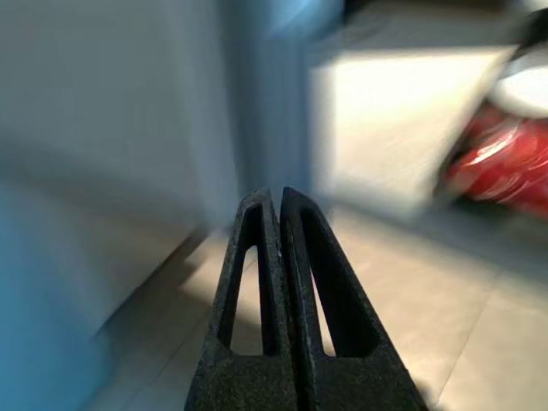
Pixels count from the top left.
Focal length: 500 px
Question: Check whether the point at [8, 378] lies at a greater depth than the point at [187, 84]. Return JSON.
Answer: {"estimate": true}

Question: Check whether the point at [451, 48] lies at a greater depth than the point at [1, 340]. Return JSON.
Answer: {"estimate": false}

Question: Check whether the point at [480, 192] lies at a greater depth than the point at [123, 256]. Return JSON.
Answer: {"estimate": false}

Question: Judge whether the point at [29, 276] lies more than 1900 millimetres away from the camera. Return JSON.
Answer: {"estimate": false}

Question: I want to know how far the point at [451, 48] is from the point at [123, 256]. Measure in mm. Return JSON.
Answer: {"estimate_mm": 903}

Question: Determine the distance from the point at [29, 276] to the point at [480, 192]. Measure in mm. Return JSON.
Answer: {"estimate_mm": 790}

